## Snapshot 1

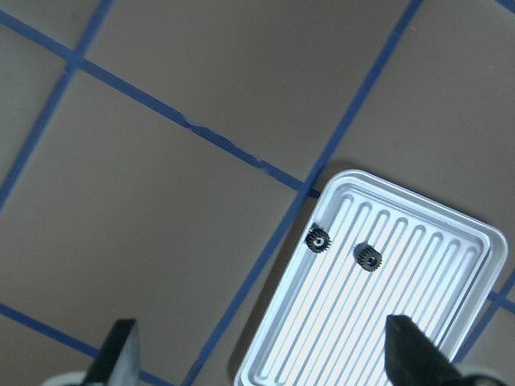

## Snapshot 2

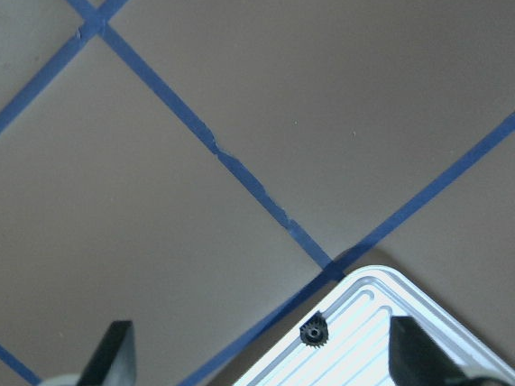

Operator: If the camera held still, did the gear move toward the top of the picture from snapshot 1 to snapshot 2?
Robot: no
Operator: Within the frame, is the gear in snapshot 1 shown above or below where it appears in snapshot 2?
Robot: above
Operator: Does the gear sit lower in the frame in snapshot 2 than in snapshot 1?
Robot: yes
